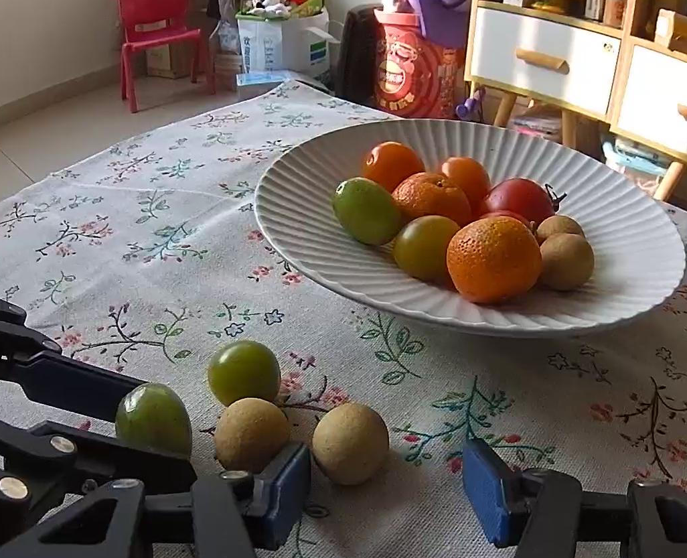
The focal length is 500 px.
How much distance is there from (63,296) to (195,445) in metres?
0.135

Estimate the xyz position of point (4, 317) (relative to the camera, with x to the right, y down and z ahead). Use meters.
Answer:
(-0.128, 0.010, 0.156)

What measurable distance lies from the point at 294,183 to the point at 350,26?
4.050 feet

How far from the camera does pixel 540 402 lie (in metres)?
0.174

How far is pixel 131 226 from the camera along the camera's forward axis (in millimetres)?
298

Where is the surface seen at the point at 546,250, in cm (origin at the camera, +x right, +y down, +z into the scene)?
(8.4, -1.3, 19.7)

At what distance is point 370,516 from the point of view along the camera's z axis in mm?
142

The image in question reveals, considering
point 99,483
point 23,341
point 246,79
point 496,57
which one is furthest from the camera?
point 246,79

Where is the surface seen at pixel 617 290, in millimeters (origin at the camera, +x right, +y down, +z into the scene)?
(115, 2, 188)

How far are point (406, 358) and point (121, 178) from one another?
279 mm

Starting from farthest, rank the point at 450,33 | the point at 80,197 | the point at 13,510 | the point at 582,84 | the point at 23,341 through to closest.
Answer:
the point at 450,33 → the point at 582,84 → the point at 80,197 → the point at 23,341 → the point at 13,510

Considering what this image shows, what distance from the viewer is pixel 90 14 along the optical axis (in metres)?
1.948

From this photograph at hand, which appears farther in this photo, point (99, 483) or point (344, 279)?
point (344, 279)

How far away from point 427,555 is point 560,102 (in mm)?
1138

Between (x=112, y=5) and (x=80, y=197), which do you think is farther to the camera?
(x=112, y=5)

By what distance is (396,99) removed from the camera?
1375 millimetres

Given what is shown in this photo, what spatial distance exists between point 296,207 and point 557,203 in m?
0.133

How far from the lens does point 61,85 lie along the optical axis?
197.8 centimetres

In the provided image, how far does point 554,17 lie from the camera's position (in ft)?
3.094

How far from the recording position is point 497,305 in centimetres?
19.0

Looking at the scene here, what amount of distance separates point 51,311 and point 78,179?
18.3cm

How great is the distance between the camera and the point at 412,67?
4.290ft

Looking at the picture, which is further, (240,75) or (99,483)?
(240,75)
